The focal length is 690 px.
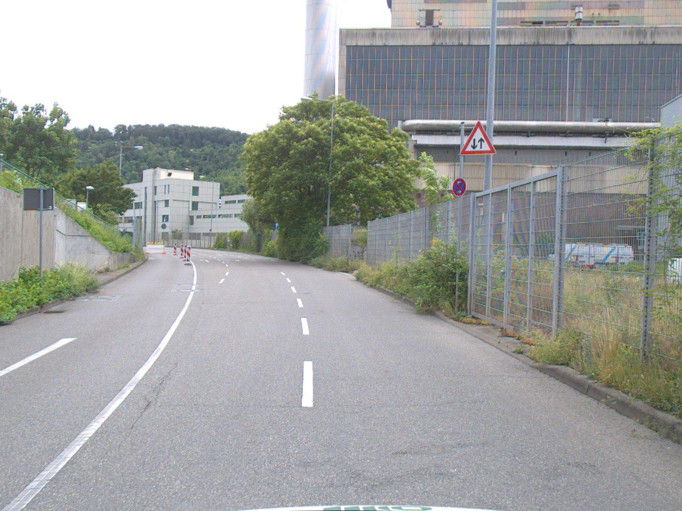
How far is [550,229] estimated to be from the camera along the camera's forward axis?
10.7 m

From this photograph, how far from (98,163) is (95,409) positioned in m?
54.5

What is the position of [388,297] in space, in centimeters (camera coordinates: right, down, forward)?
(153, 129, 2204)

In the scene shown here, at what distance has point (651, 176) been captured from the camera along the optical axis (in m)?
7.60

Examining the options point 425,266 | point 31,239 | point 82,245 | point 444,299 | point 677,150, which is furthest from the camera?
point 82,245

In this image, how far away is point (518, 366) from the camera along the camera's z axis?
9418 millimetres

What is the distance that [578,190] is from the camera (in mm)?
9608

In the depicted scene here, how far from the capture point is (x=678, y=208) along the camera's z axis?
6565 mm

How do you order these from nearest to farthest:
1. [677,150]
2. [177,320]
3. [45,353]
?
[677,150], [45,353], [177,320]

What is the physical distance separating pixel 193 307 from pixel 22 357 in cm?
855

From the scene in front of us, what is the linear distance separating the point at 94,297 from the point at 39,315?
5.20 meters

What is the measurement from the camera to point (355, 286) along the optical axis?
26902mm

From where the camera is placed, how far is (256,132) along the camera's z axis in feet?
191

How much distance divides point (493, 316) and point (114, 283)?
18.5 meters

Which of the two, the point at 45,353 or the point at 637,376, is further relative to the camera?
the point at 45,353

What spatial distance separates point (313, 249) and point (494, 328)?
3630 cm

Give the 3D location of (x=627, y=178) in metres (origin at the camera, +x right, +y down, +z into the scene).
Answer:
(3.43, -0.88, 8.23)

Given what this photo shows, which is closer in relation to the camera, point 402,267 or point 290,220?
point 402,267

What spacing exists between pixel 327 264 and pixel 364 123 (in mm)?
12684

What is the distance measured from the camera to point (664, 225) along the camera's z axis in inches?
292

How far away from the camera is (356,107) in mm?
53495

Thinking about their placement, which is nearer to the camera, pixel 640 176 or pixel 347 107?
pixel 640 176

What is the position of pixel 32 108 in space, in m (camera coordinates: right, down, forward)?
(-18.14, -8.27, 40.49)
